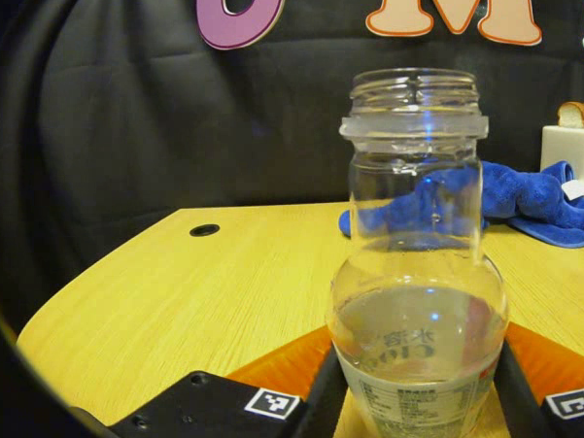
- closer: pixel (226,99) or the wooden table at (228,289): The wooden table at (228,289)
- depth reading for pixel (369,284): 0.096 meters
- camera range to pixel (525,359): 0.082 meters
